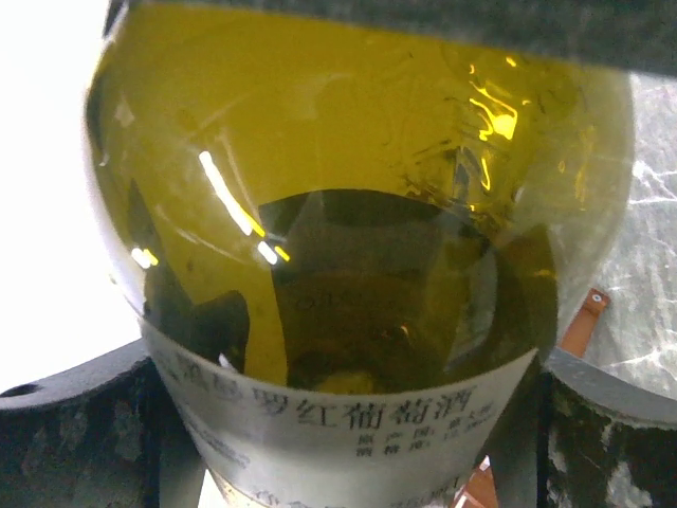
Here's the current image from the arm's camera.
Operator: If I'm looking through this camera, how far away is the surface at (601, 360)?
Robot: around 0.418 m
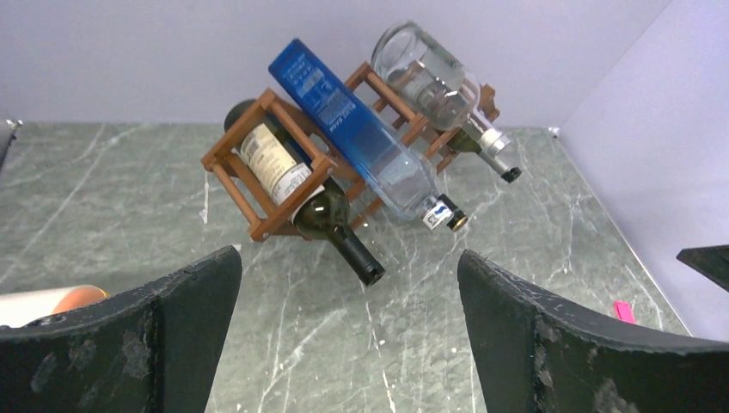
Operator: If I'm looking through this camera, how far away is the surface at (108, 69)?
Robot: around 0.581 m
